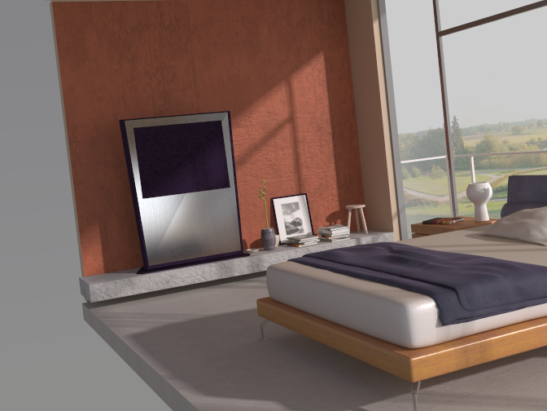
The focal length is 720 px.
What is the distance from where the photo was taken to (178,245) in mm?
7529

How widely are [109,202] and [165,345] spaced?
2567 mm

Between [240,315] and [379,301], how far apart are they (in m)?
2.57

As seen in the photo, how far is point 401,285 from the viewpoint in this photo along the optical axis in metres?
4.04

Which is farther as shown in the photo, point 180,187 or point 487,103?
point 487,103

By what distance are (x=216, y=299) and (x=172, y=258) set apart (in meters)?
0.75

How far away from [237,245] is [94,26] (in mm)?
2766

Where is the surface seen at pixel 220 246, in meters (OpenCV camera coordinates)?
(-0.56, 0.44, 7.72)

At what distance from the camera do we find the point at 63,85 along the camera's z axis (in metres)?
7.45

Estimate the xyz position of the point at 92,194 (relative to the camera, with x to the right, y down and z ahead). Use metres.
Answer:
(-1.91, -0.12, 7.62)

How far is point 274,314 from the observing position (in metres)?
5.12

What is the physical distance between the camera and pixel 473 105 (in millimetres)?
24294

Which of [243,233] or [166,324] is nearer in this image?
[166,324]

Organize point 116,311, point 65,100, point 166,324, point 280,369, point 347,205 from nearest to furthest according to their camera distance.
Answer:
point 280,369 → point 166,324 → point 116,311 → point 65,100 → point 347,205

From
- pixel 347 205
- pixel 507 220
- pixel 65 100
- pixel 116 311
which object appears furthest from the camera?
pixel 347 205

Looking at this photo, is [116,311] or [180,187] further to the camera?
[180,187]

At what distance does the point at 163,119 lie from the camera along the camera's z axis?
296 inches

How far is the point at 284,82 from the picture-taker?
27.9 feet

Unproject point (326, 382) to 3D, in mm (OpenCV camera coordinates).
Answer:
(311, 1049, 4325)

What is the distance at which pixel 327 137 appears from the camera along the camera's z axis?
345 inches

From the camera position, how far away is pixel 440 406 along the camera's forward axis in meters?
3.77

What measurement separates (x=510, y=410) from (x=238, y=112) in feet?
17.5

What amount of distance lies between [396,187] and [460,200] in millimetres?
17002
